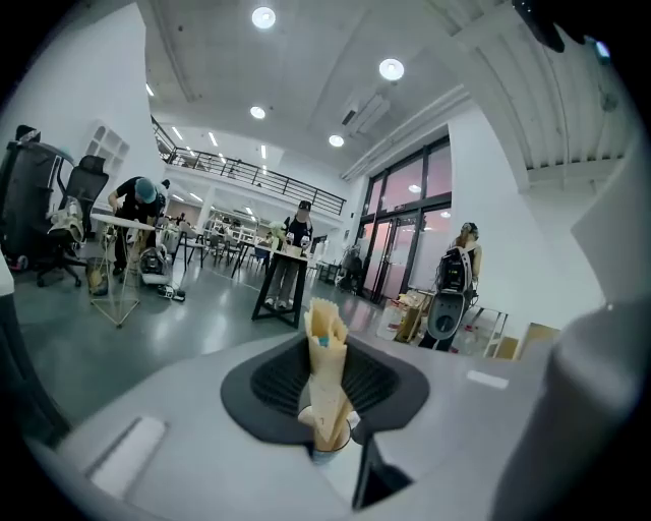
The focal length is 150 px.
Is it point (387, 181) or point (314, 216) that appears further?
point (314, 216)

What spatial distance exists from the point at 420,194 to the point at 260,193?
5184mm

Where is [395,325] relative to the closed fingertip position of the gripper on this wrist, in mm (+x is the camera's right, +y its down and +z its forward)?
(973, 839, 1724)

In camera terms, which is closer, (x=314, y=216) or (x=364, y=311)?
(x=364, y=311)

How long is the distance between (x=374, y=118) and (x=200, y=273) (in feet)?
19.308

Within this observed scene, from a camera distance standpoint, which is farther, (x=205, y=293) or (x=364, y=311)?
(x=364, y=311)

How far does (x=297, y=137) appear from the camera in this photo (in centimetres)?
503.9

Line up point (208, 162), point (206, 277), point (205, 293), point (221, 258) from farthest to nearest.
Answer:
point (208, 162) → point (221, 258) → point (206, 277) → point (205, 293)

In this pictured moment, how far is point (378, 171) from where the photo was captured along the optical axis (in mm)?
5021

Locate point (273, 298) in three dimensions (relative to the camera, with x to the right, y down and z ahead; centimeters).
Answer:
(-66.9, 56.3, 204.0)

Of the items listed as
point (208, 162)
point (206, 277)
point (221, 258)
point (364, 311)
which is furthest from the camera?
point (208, 162)

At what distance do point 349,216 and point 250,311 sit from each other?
17.006 feet

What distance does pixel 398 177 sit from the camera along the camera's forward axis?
4202 mm

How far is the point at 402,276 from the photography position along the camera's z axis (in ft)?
10.992

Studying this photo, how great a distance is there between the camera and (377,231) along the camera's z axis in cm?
460.4

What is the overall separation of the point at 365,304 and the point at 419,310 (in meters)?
1.792

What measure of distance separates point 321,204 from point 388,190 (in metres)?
2.694

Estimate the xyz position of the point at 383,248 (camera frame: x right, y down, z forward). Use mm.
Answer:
(1760, -265, 4135)

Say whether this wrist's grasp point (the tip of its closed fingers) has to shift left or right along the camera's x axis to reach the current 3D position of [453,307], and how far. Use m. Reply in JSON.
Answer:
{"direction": "right", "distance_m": 1.148}

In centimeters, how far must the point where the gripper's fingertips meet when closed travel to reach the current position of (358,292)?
472.0

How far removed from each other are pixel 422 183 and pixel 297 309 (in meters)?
4.014

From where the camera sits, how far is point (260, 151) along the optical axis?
5865mm

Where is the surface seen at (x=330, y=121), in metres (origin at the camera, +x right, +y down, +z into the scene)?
(0.294, -4.621, 4.175)

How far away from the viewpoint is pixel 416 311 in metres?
1.875

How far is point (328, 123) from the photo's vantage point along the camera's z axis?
4272mm

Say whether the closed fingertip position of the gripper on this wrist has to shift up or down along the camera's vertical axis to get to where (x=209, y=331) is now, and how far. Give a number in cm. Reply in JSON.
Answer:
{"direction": "down", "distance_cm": 52.3}

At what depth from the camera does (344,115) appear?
381.5cm
